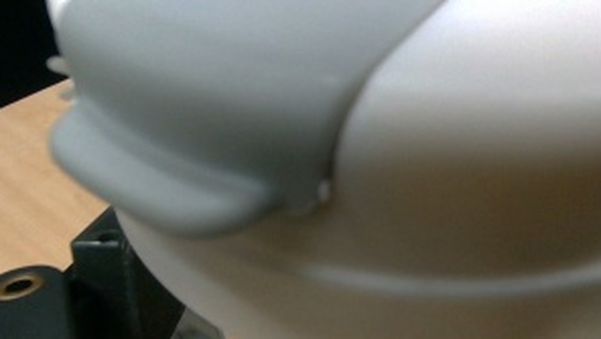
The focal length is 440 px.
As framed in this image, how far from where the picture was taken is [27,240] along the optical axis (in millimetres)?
325

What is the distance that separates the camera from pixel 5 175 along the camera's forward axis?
383mm

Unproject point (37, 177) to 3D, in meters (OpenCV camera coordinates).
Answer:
(-0.221, 0.007, 0.382)

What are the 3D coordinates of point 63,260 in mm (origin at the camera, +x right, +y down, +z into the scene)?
(-161, 62, 310)

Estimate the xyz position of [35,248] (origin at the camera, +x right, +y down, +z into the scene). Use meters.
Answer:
(-0.186, 0.056, 0.319)

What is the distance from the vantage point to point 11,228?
0.335m

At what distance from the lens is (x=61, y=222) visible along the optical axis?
1.112ft

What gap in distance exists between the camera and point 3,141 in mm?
422

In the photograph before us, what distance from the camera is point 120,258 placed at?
7.3 centimetres

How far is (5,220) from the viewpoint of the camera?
34.2 cm

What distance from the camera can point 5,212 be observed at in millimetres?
349

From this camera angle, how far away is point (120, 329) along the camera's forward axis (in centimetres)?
7.6
